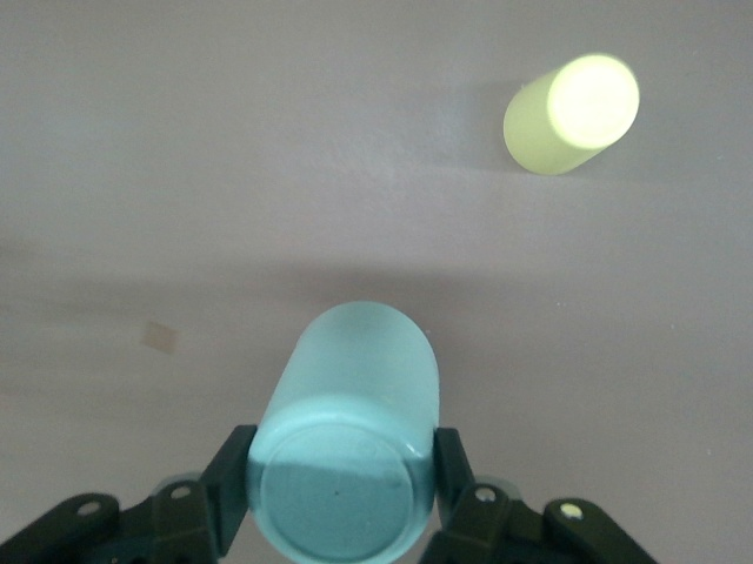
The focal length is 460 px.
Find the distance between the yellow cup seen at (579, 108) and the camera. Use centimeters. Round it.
From the viewpoint of this photo, the yellow cup seen at (579, 108) is 28 centimeters away.

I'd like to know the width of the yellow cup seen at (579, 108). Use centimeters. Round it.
The true width of the yellow cup seen at (579, 108) is 6 centimeters.

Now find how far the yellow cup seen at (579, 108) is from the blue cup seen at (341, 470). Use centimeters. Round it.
The distance of the blue cup seen at (341, 470) from the yellow cup seen at (579, 108) is about 26 centimeters.

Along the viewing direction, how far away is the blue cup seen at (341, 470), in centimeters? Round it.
The z-distance from the camera to the blue cup seen at (341, 470) is 13 centimeters.

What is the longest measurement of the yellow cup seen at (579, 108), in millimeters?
In real life, the yellow cup seen at (579, 108) is about 97 millimeters long.

